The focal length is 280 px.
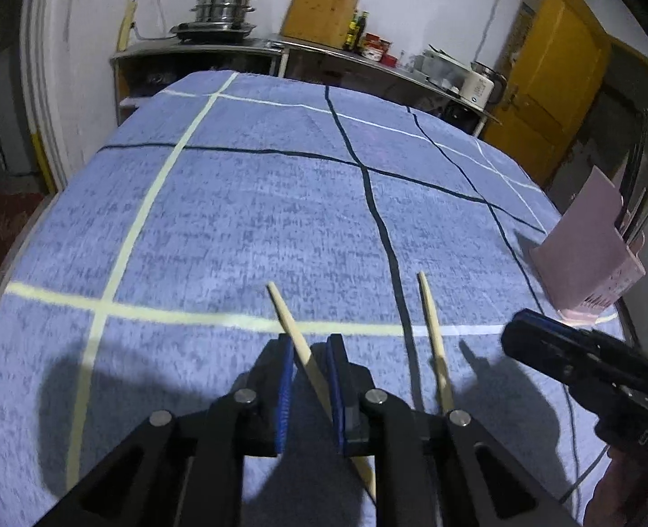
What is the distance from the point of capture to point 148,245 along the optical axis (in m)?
0.131

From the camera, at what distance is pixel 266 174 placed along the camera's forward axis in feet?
0.653

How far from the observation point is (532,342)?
0.099m

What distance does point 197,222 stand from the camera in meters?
0.151

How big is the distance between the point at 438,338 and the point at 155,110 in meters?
0.348

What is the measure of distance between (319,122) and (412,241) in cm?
19.2

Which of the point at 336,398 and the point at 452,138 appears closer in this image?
the point at 336,398

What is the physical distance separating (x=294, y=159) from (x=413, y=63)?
1.533 metres

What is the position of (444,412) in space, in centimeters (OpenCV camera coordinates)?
(6.4, 7.6, 12.0)

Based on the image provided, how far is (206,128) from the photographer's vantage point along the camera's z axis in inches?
8.95

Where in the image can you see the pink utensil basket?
(589,250)

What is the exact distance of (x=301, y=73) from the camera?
45.32 inches

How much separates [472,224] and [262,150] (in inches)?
8.25

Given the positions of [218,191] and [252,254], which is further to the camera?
[218,191]

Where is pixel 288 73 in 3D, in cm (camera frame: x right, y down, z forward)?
(-15.7, -94.6, 113.0)

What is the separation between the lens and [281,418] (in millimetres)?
69

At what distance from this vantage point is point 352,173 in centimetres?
23.4

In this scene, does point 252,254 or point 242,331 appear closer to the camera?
point 242,331
